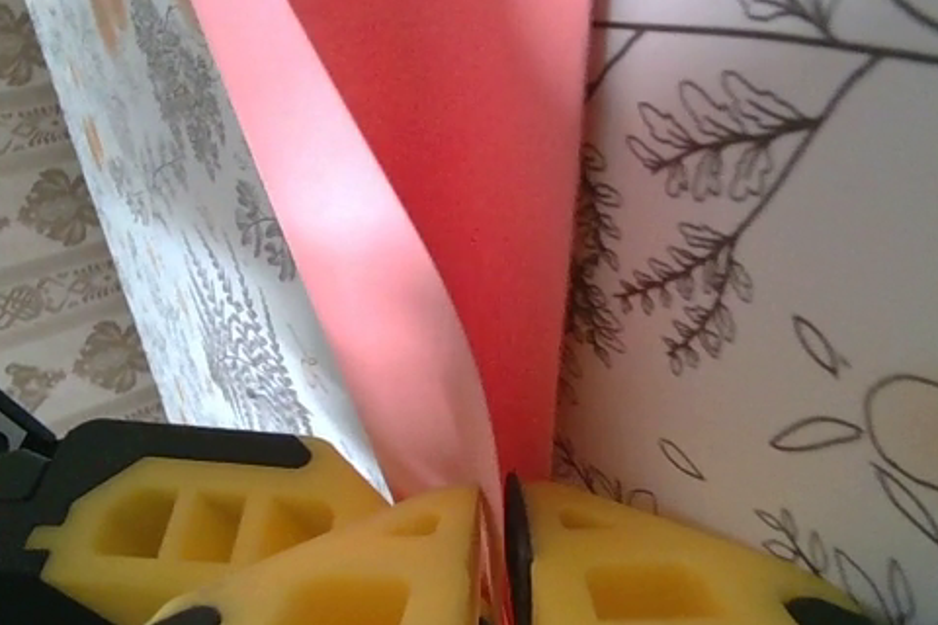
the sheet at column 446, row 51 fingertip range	2.2 inches
